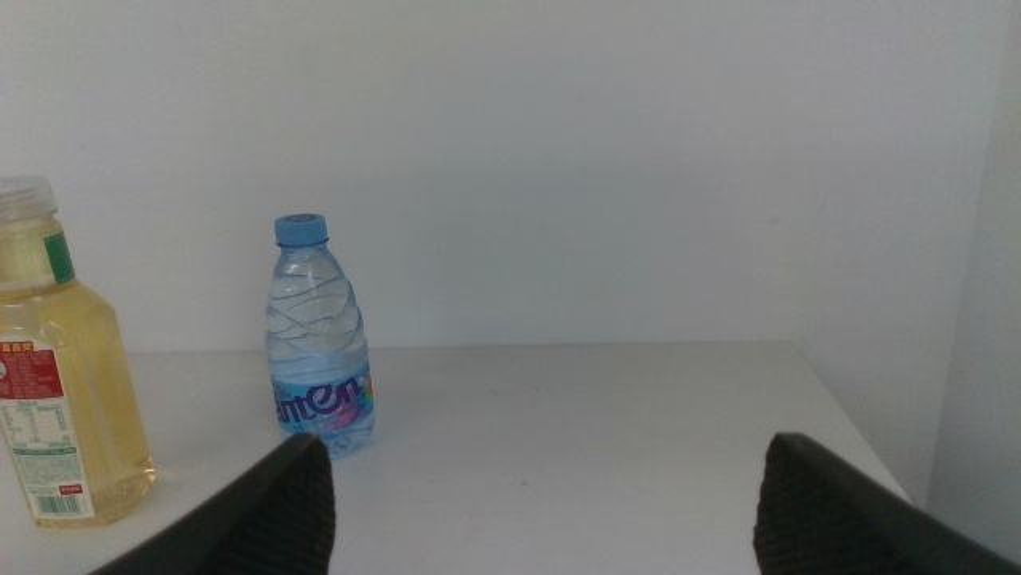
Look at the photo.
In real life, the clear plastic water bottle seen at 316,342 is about 158 mm long.
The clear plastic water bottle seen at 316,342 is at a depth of 466 mm.
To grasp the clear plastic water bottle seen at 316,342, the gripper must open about 62 mm.
